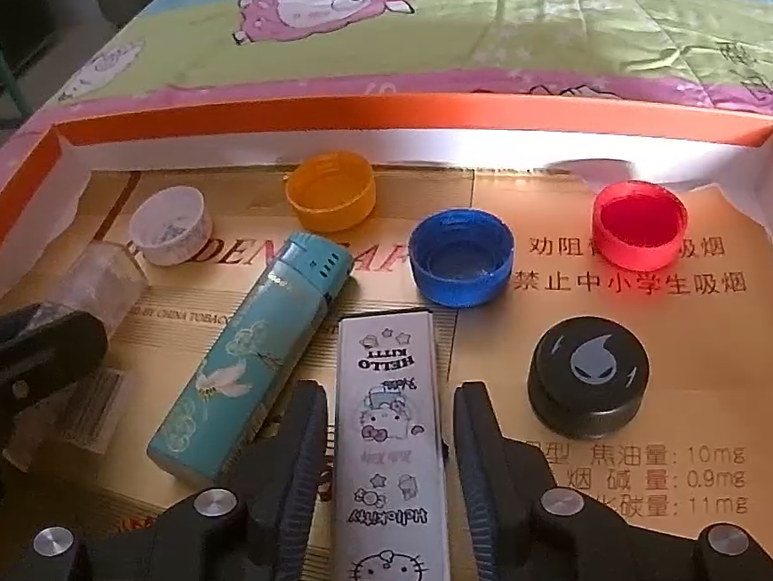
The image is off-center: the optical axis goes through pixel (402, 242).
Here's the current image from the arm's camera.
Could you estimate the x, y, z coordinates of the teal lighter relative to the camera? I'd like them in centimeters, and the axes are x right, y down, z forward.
-3.8, 2.9, 13.4

